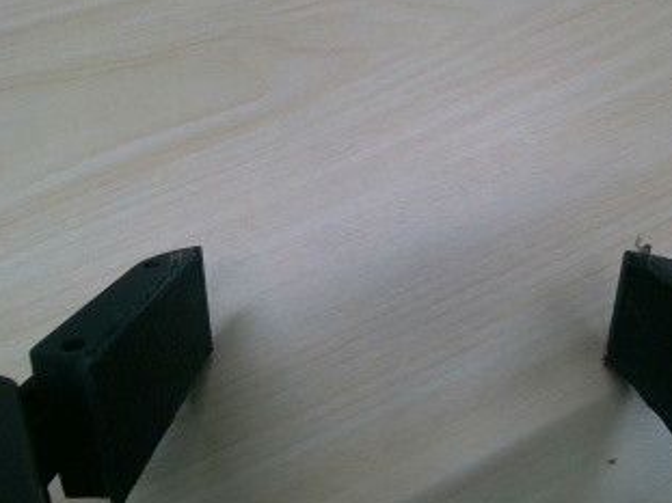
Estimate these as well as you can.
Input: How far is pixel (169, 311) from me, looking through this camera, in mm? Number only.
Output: 77
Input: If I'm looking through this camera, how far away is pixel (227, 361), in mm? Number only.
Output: 104
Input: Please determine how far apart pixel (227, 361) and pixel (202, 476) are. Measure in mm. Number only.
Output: 23
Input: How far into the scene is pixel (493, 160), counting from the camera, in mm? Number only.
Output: 121
